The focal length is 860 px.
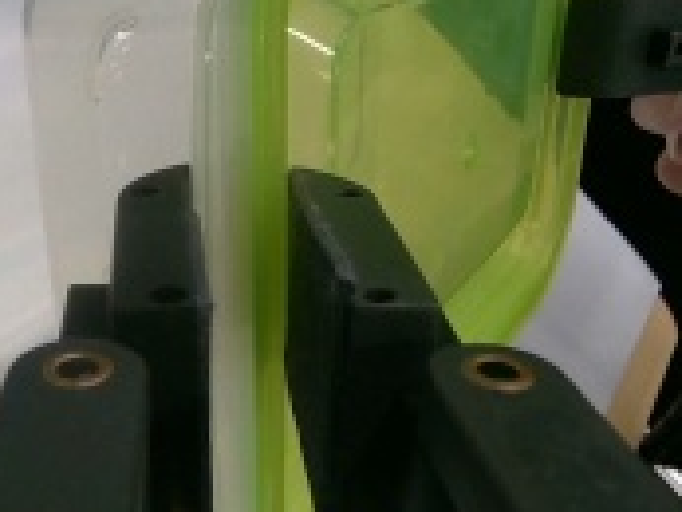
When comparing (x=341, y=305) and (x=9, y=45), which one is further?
(x=9, y=45)

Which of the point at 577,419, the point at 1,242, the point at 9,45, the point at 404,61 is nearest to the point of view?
the point at 577,419

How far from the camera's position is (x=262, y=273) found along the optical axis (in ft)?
0.336

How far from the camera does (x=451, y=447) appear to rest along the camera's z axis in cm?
7.2

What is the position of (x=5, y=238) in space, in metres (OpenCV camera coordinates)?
(-0.091, -0.005, 0.221)

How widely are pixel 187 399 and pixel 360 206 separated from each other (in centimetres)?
3.3

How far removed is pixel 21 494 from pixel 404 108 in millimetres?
147

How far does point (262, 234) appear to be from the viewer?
0.332ft

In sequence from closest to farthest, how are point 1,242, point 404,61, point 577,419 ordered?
point 577,419 → point 404,61 → point 1,242

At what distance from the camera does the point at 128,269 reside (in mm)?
86

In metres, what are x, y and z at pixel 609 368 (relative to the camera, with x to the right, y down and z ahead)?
(0.119, 0.052, 0.419)

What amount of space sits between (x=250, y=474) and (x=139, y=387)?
4.3 centimetres

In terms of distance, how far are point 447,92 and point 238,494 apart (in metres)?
0.118

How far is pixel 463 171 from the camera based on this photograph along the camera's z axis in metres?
0.216

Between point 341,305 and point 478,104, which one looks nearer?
point 341,305

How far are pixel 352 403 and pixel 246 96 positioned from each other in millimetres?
36

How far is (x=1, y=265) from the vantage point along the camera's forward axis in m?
0.215

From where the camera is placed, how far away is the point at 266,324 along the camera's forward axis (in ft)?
0.343

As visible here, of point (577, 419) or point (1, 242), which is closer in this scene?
point (577, 419)

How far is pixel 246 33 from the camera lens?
95mm

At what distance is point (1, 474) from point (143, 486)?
0.035 feet

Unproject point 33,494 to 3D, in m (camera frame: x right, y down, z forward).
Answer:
(-0.021, 0.017, 0.057)

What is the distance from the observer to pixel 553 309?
16.35 inches
